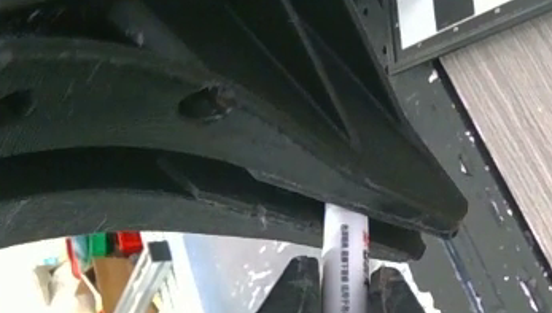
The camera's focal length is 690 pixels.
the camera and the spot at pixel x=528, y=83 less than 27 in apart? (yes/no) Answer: yes
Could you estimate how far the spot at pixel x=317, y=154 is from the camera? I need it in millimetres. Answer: Somewhere near 137 mm.
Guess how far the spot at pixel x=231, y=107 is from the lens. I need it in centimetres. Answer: Somewhere near 12.3 cm.
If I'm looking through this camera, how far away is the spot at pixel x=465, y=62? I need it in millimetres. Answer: Looks like 446 mm.
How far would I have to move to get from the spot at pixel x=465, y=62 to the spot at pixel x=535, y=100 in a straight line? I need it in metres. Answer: About 0.066 m apart.
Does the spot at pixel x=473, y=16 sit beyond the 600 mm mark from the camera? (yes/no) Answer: no
